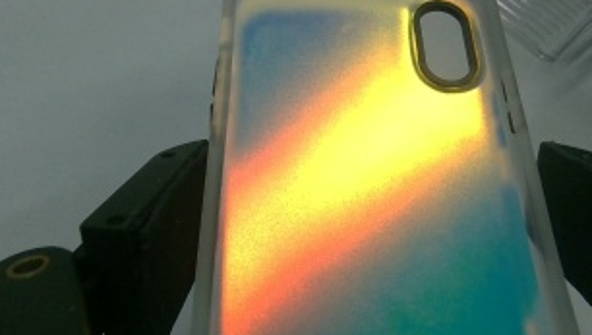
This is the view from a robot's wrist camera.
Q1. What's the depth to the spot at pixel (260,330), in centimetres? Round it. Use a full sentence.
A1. Looking through the camera, the spot at pixel (260,330) is about 7 cm away.

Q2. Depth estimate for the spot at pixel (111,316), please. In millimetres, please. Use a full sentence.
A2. The camera is separated from the spot at pixel (111,316) by 72 mm.

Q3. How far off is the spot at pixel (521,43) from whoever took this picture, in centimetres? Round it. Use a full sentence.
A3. The camera is separated from the spot at pixel (521,43) by 25 cm.

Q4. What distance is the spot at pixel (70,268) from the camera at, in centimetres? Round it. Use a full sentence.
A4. The range from the camera to the spot at pixel (70,268) is 7 cm.

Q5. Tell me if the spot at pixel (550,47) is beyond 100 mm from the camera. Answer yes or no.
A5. yes

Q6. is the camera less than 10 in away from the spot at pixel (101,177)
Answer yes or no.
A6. yes

